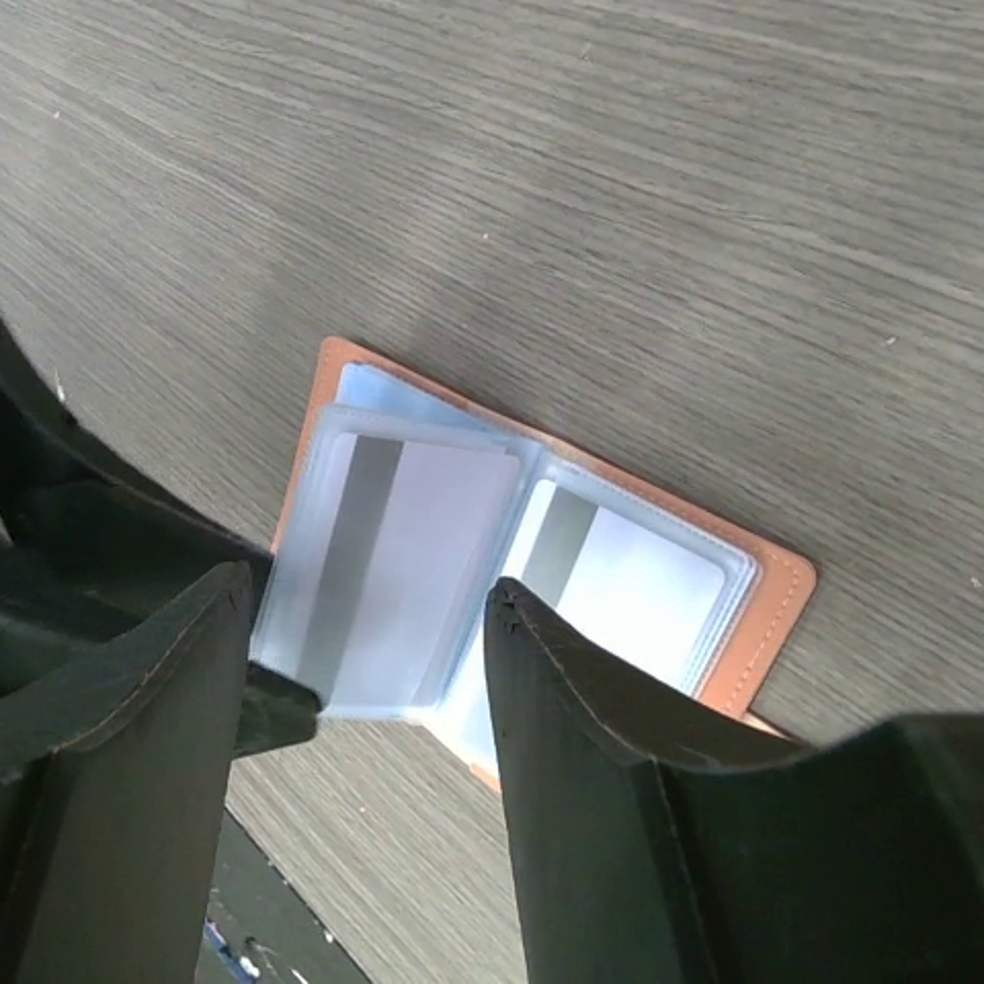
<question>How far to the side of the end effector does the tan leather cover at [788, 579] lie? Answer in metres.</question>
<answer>0.097 m right</answer>
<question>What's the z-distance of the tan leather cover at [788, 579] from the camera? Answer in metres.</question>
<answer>0.184 m</answer>
